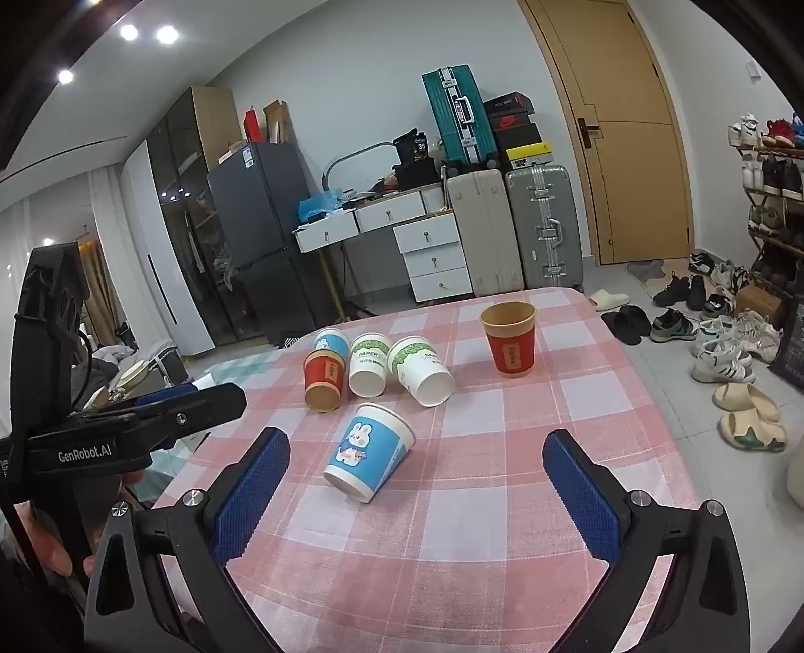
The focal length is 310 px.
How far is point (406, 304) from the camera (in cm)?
216.6
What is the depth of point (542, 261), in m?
1.524
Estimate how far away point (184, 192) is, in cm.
180.2
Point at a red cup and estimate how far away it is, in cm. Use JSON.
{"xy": [325, 368], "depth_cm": 45.4}
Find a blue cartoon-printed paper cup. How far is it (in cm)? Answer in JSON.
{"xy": [378, 438], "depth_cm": 29.1}
